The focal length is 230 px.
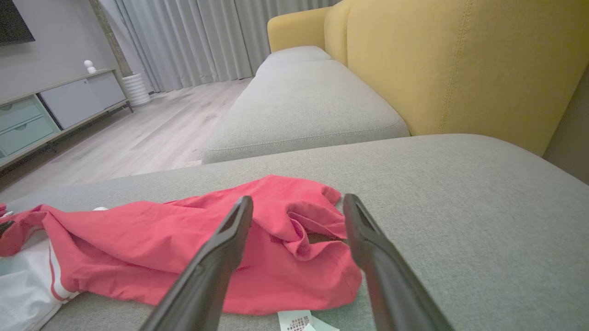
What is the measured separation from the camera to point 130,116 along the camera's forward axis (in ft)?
8.24

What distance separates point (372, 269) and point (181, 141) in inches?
69.84

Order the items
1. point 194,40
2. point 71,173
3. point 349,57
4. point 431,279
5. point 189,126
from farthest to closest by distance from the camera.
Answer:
point 194,40 > point 189,126 > point 71,173 > point 349,57 > point 431,279

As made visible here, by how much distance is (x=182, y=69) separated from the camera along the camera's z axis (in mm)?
3378

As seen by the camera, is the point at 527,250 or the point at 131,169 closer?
the point at 527,250

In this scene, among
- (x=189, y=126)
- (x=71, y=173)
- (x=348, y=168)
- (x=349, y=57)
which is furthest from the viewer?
(x=189, y=126)

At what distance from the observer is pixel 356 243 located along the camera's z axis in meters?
0.09

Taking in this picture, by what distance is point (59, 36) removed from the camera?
6.960 ft

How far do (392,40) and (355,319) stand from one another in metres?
0.77

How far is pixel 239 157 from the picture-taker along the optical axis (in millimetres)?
581

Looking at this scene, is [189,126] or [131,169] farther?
[189,126]

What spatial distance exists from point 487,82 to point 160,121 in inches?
94.39

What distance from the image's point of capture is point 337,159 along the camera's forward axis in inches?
14.52

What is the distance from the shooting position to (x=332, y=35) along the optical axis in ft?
5.66

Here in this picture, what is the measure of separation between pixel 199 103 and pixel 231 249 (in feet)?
9.14

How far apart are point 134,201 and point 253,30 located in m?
3.51

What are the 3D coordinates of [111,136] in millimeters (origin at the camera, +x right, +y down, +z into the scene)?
(-1645, -432, 1992)

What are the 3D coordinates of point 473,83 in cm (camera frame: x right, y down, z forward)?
(35.9, -20.3, 44.3)

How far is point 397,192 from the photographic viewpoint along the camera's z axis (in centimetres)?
27.7

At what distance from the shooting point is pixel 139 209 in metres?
0.25

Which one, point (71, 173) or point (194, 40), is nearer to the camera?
point (71, 173)

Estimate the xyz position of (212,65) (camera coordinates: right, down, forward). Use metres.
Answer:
(-1.231, -1.766, 3.350)

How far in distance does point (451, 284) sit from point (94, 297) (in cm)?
32.4
